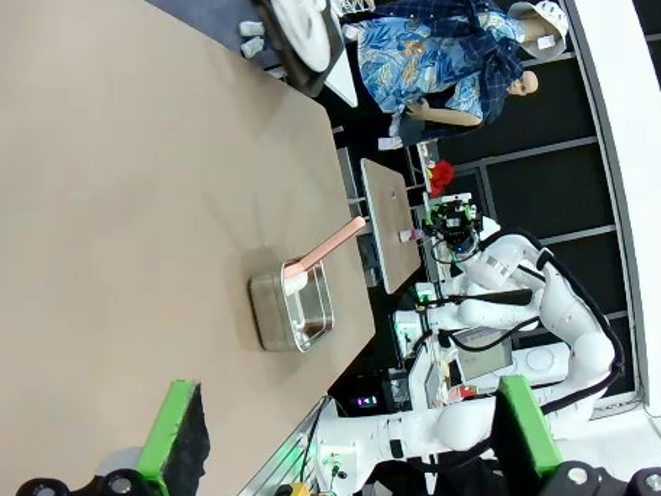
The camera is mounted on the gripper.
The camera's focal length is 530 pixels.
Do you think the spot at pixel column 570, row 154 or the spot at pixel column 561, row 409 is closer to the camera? Closer: the spot at pixel column 561, row 409
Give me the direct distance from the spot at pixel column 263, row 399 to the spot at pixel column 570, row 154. Looks like 4.49 m.
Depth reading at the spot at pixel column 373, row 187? 2.36 m or so.
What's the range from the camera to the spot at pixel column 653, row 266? Around 4.09 m.
